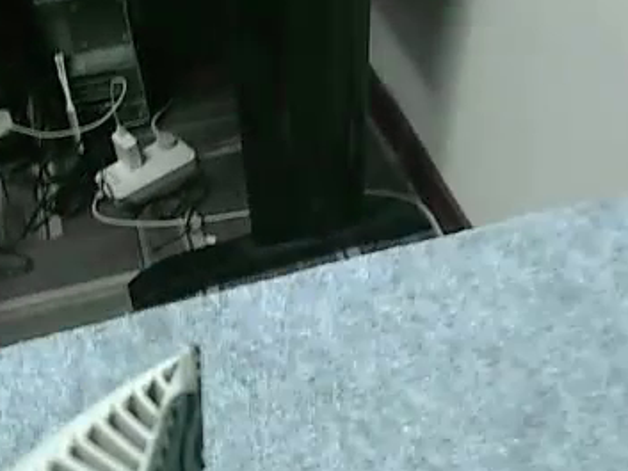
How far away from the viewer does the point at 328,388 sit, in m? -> Its depth is about 0.402 m.
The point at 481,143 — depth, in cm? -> Roughly 113.5 cm.
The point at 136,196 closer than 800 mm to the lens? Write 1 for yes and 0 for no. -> 0
